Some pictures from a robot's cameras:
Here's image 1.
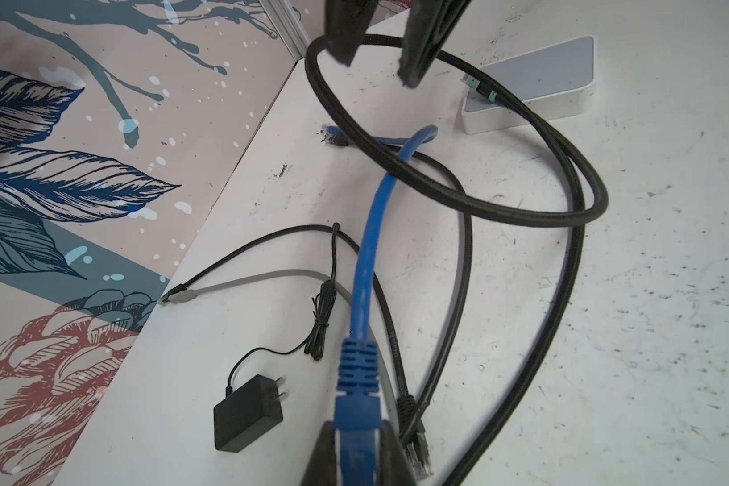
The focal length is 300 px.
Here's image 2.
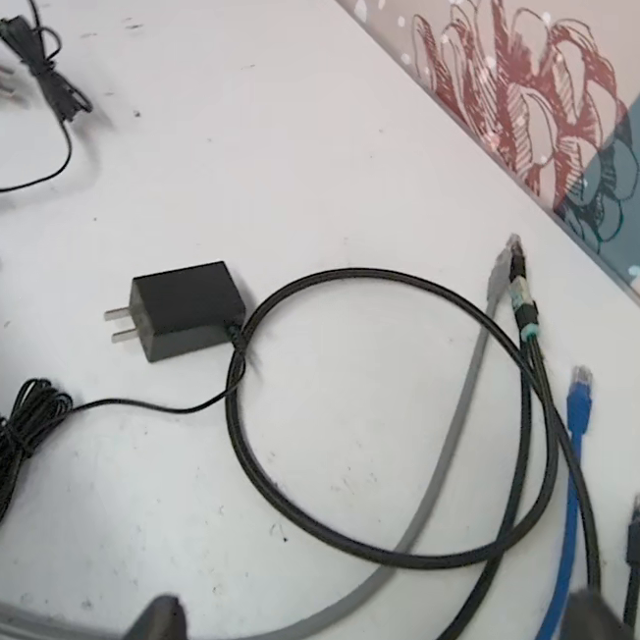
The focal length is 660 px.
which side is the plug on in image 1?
left
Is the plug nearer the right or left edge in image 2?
left
